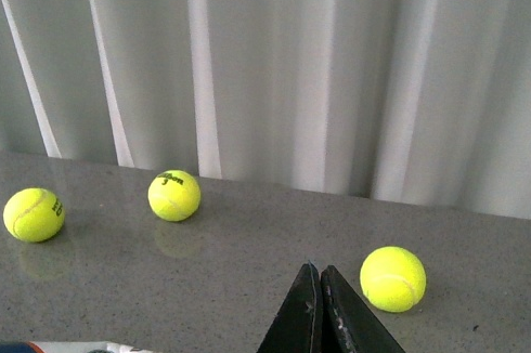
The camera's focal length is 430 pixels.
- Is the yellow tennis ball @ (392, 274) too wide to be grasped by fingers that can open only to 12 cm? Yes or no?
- no
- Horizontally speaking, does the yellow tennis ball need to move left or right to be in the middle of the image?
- left
